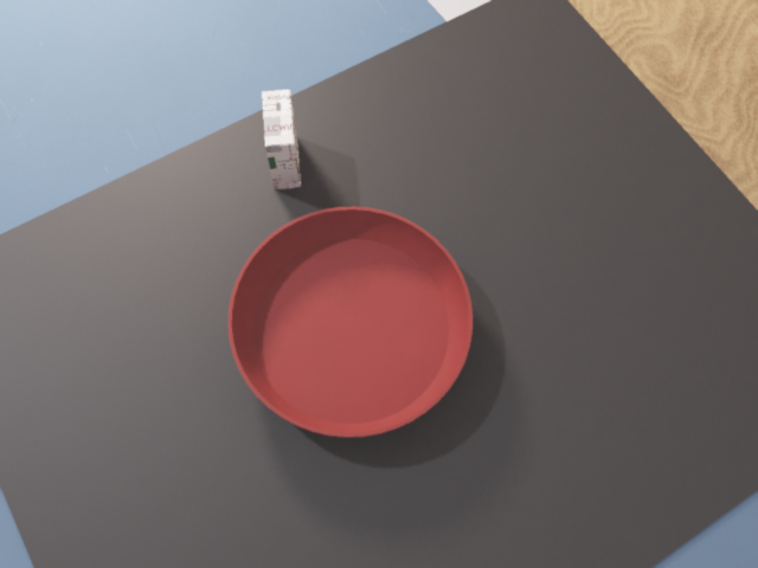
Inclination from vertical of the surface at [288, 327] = 90°
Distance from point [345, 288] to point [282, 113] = 11.4 cm
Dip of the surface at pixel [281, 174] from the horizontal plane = 90°
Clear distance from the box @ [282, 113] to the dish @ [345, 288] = 3.5 cm
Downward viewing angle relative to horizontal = 67°
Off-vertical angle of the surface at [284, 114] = 89°
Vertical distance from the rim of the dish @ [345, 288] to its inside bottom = 2.2 cm
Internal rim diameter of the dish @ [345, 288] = 13.7 cm
